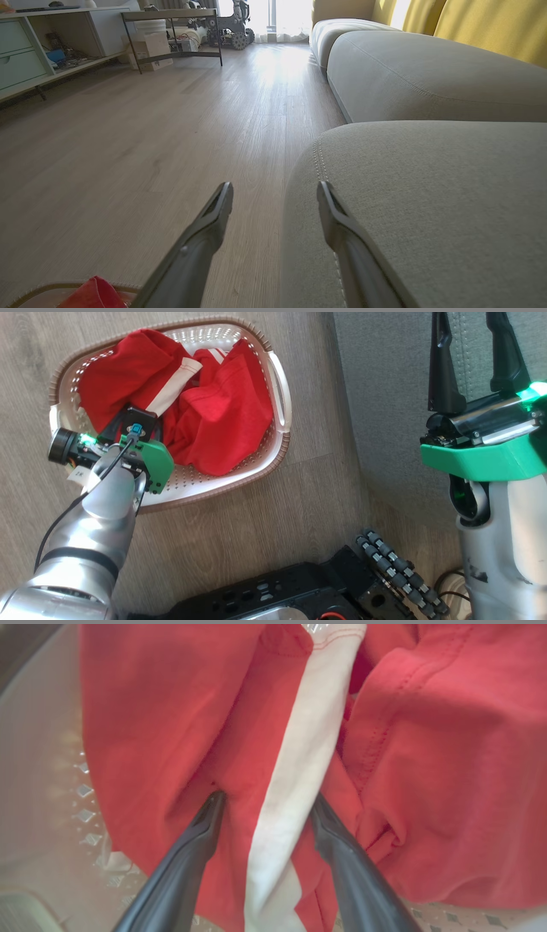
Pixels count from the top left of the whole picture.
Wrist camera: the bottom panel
What depth would a depth sensor at the camera report for the spot at pixel column 76, row 907?
(1) 0.356 m
(2) 0.213 m
(2)
What's the camera depth reading for the spot at pixel column 67, row 772?
(1) 0.417 m
(2) 0.116 m
(3) 0.220 m
(4) 0.790 m
(3)
Find the distance between the spot at pixel column 42, row 723 and the spot at pixel column 101, row 896.
(1) 0.072 m
(2) 0.204 m
(3) 0.121 m
(2)
The spot at pixel column 48, row 894: more than 0.1 m from the lens or not?
(1) No
(2) Yes
(2)
